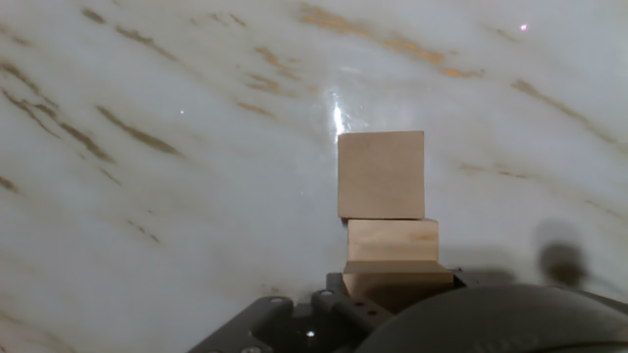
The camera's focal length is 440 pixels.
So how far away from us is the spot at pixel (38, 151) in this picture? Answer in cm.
It's about 32.0 cm away.
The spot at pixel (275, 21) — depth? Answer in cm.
Somewhere near 30.7 cm.
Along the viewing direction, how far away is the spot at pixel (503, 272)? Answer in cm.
It's 28.6 cm away.
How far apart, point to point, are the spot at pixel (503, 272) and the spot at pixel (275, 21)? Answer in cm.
approx 22.6 cm
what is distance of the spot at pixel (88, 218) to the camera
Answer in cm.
Its depth is about 31.4 cm.
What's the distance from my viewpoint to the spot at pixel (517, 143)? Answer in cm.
Roughly 28.8 cm from the viewpoint.
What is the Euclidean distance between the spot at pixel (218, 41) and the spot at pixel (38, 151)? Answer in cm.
Around 15.2 cm, point to point.
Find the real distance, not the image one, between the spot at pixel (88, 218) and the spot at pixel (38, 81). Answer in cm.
Around 10.6 cm, point to point.
